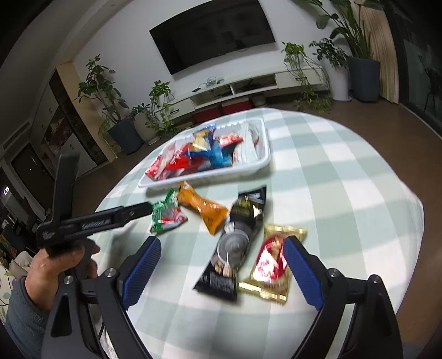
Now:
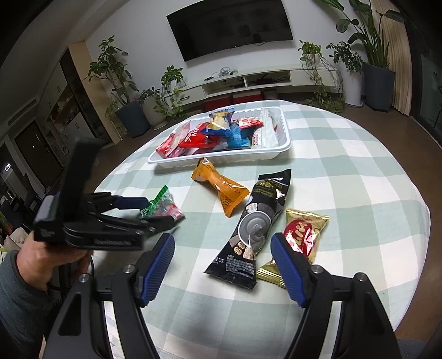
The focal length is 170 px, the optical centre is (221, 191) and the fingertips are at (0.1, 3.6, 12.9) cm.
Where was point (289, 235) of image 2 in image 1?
[265, 252]
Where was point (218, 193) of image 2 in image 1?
[201, 214]
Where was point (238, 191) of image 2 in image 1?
[218, 211]
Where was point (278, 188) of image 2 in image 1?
[255, 206]
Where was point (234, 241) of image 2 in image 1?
[214, 260]
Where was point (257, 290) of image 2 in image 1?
[240, 302]
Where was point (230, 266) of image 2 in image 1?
[213, 282]
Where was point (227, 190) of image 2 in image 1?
[208, 211]
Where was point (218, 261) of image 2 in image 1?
[203, 278]
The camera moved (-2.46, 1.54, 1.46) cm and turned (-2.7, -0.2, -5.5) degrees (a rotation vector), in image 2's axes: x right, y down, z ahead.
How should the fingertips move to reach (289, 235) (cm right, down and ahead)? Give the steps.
Match in image 1: (265, 252)
Lens distortion: too large to triangulate
Depth ≈ 14.6 cm
Right of the camera ≈ 6.4 cm
Down from the camera ≈ 4.2 cm
From the fingertips = (right, down, depth) - fingertips = (6.4, 4.2, 14.6) - (0.1, 3.6, 12.9) = (6.3, 0.6, 1.7) cm
Between the fingers? no
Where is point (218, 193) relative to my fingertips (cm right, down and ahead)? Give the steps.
Match in image 1: (201, 214)
Lens distortion: small
With the camera's turn undone = (201, 214) rotated by (2.7, 0.2, 5.5) degrees = (200, 204)
Disparity in x = 200 - 218 = -18 px
Pixels from centre = 200 - 221 = -21 px
Depth = (focal length · move right - pixels from centre · move ahead) / disparity = (170 · (-2.46) - (-21) · 1.46) / (-18) = (-418.2 - (-30.66)) / (-18) = -387.54 / (-18) = 21.5 cm
Right of the camera = (x - centre x) · depth / focal length = (218 - 221) · 21.5 / 170 = -0.4 cm
Down from the camera = (y - centre y) · depth / focal length = (193 - 191) · 21.5 / 170 = 0.3 cm
From the fingertips = (right, down, depth) - fingertips = (-0.4, 0.3, 21.5) - (0.1, 3.6, 12.9) = (-0.5, -3.3, 8.6) cm
Between the fingers? no
